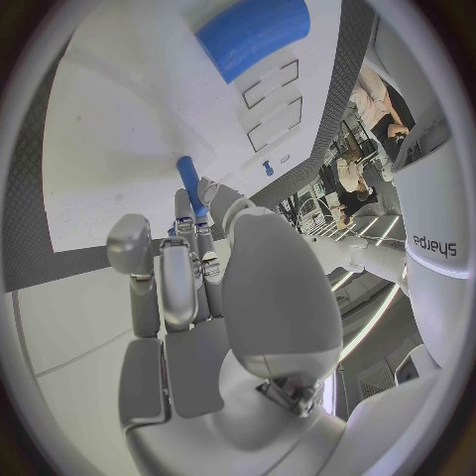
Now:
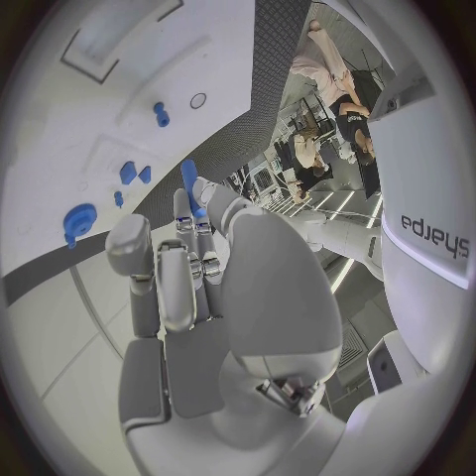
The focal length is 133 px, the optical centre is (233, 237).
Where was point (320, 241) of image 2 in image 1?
[362, 264]
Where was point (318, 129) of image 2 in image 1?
[360, 151]
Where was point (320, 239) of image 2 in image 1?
[362, 262]
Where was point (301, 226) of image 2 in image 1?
[345, 250]
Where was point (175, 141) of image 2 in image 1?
[259, 176]
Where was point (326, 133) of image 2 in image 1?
[369, 155]
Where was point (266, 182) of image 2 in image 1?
[309, 206]
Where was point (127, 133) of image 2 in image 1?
[234, 168]
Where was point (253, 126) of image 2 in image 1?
[310, 162]
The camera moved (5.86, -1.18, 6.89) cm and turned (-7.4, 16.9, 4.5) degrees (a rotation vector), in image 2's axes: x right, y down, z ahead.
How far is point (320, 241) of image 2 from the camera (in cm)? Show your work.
In image 1: (362, 264)
Lens distortion: too large to triangulate
Depth ≈ 39.3 cm
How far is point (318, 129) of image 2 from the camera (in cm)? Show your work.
In image 1: (360, 151)
Lens distortion: too large to triangulate
Depth ≈ 153.6 cm
